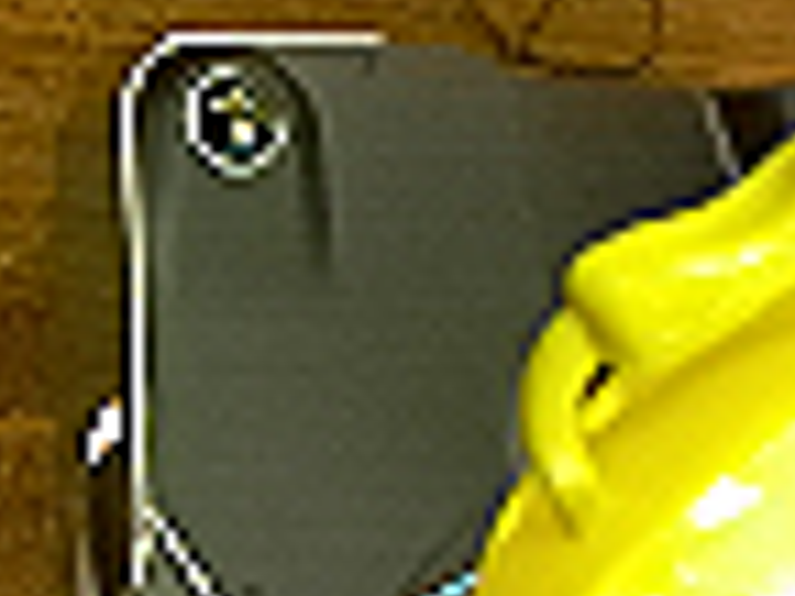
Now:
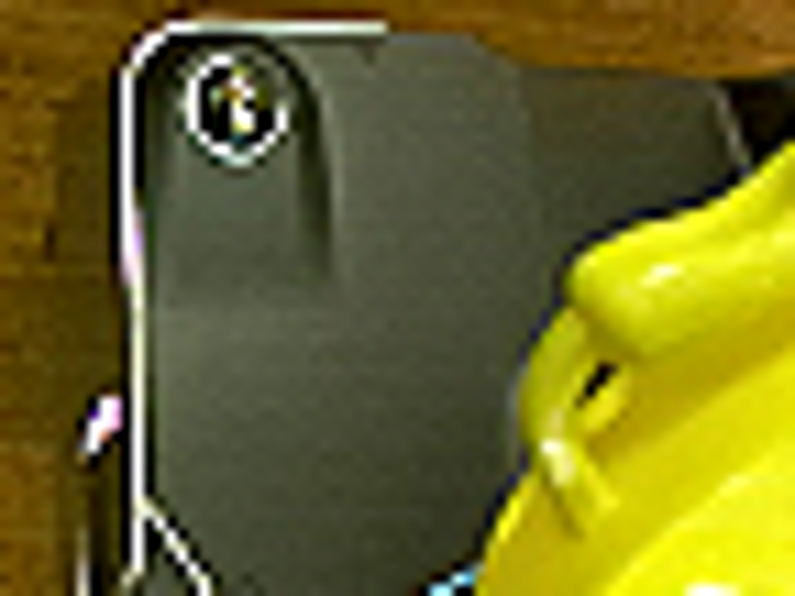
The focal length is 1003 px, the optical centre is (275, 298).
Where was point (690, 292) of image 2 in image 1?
moved
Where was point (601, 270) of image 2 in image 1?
on the gripper
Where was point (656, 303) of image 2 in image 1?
moved
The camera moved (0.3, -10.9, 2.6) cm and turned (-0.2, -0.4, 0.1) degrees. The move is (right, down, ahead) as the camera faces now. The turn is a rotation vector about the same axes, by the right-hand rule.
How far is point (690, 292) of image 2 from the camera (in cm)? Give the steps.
Match in image 1: it moved, so can't triangulate
Depth by eye: about 15.3 cm
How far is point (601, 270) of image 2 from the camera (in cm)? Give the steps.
Match in image 1: it moves with the camera, so can't triangulate
Depth by eye: about 15.7 cm
